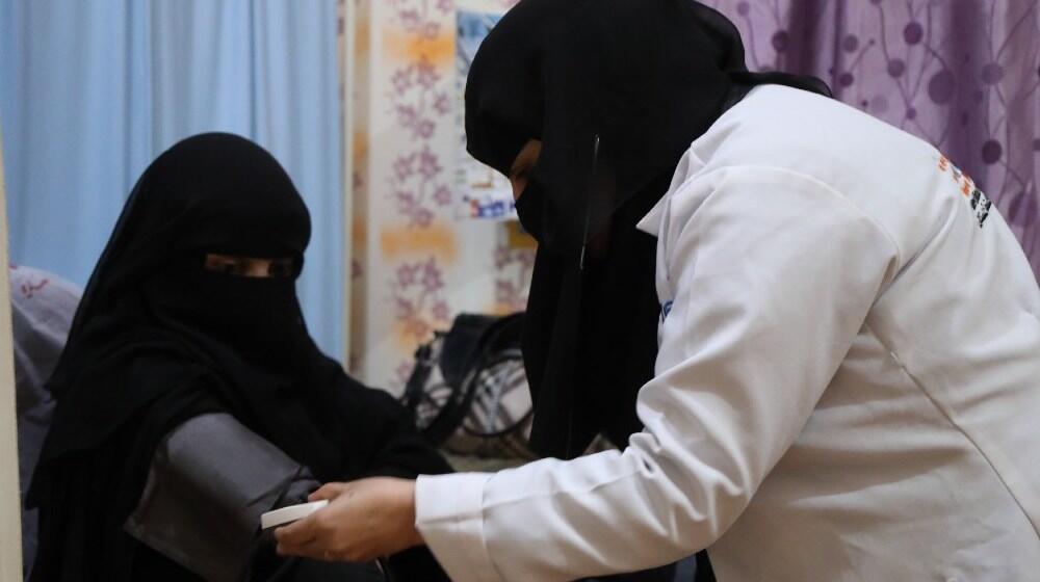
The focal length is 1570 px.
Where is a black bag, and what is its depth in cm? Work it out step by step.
Location: (473, 389)
Opposite edges: (466, 314), (481, 456)
Apparent span = sqrt((481 - 466)^2 + (456 - 314)^2) = 143 px
Actual span: about 32.1 cm
Depth = focal length * actual span / apparent span = 1570 * 32.1 / 143 = 352.4 cm
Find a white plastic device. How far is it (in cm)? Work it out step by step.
Location: (290, 513)
Opposite edges: (260, 523), (328, 502)
Apparent span = sqrt((328 - 260)^2 + (523 - 502)^2) = 71 px
Actual span: about 8.1 cm
Depth = focal length * actual span / apparent span = 1570 * 8.1 / 71 = 179.1 cm
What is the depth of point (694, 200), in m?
1.62
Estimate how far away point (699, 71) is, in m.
1.82
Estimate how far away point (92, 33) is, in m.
3.01
